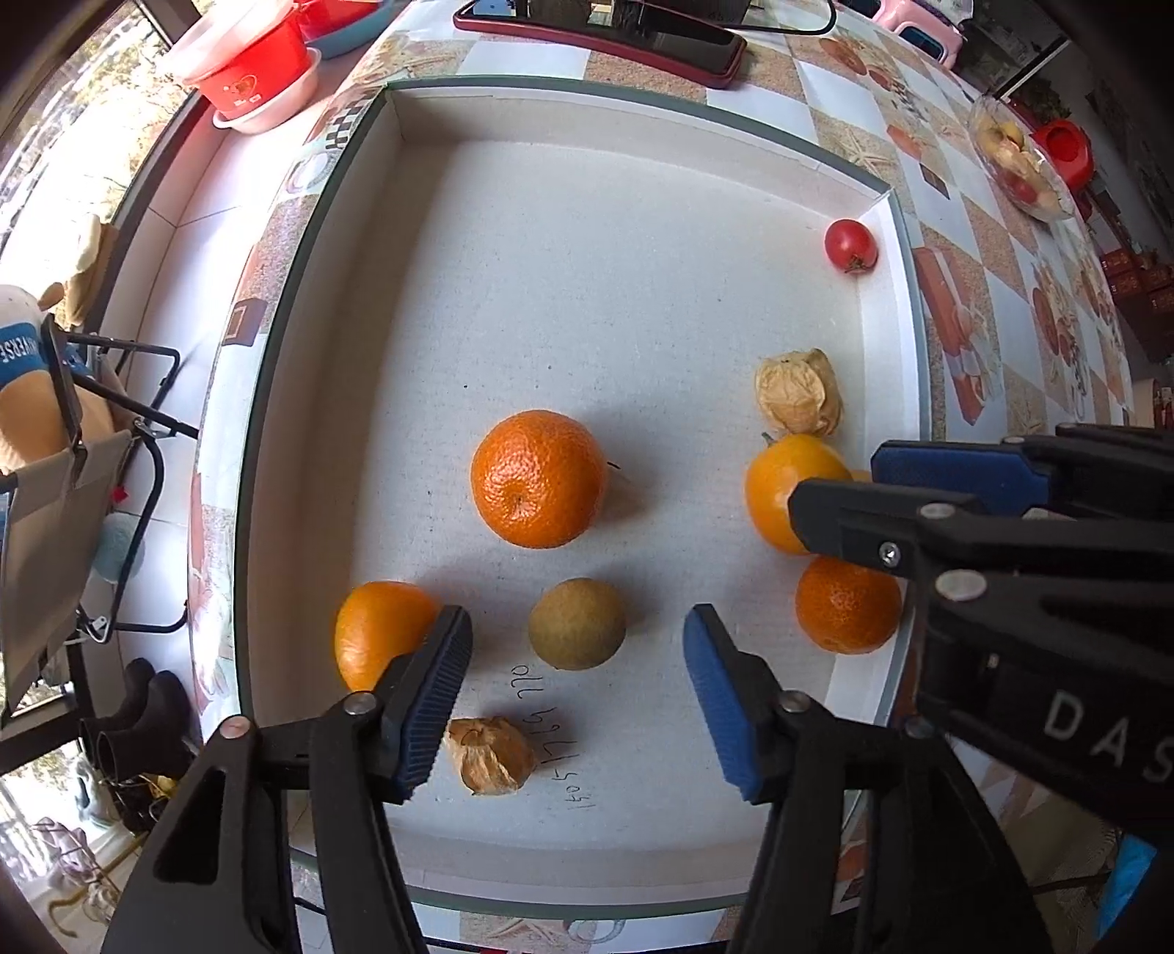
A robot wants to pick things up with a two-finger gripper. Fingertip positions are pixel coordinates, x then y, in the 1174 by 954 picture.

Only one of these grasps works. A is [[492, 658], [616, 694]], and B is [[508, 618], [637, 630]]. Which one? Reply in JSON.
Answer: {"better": "B", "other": "slips"}

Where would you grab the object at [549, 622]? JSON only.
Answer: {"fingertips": [[494, 639], [652, 591]]}

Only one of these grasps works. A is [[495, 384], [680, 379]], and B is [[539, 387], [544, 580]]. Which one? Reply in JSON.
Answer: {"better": "B", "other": "slips"}

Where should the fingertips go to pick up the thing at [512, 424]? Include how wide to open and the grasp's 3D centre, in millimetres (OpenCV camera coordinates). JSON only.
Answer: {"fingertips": [[444, 488], [637, 478]], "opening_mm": 57, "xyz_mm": [-10, -5, 130]}

